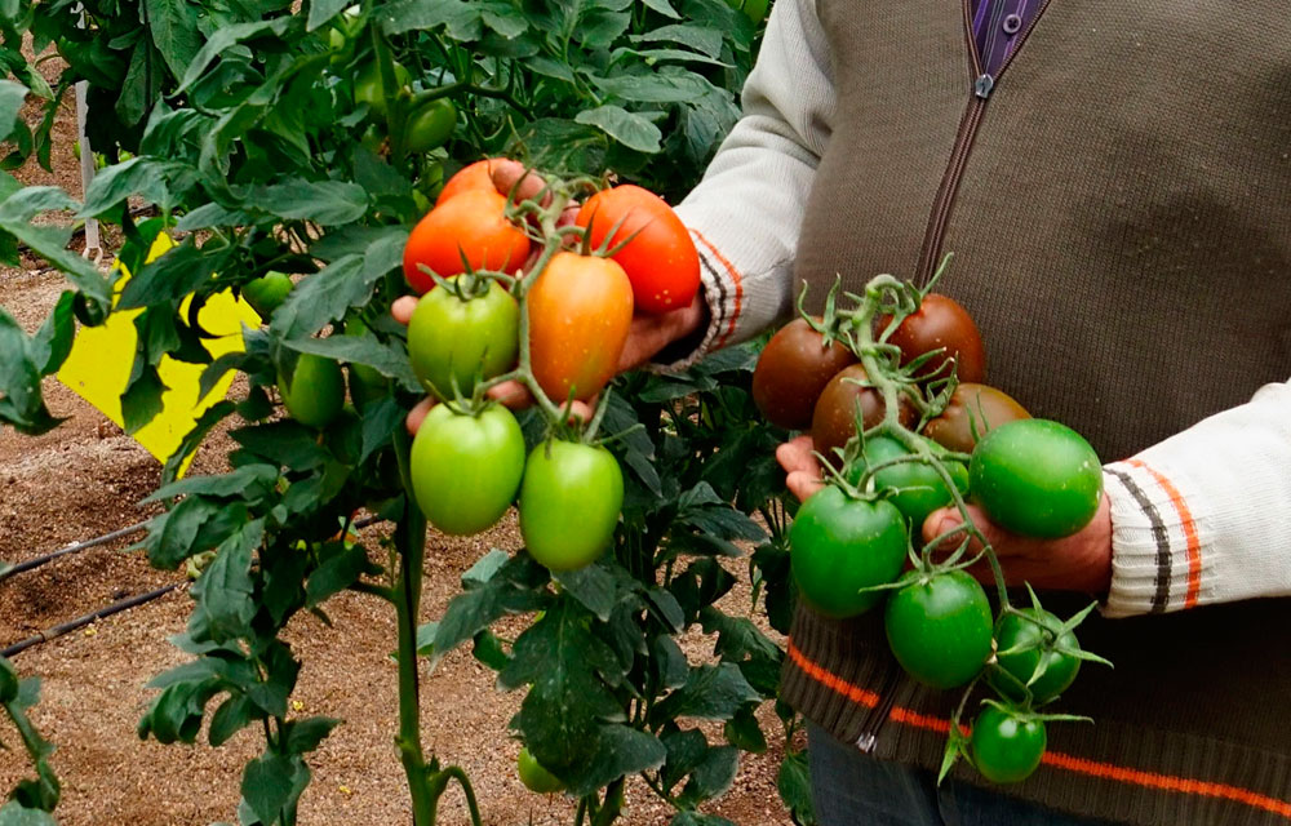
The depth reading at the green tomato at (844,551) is one hundred fourteen centimetres.
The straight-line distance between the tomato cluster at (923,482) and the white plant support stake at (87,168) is one hundred twenty-nine centimetres.
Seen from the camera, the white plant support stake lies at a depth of two hundred twenty-one centimetres.
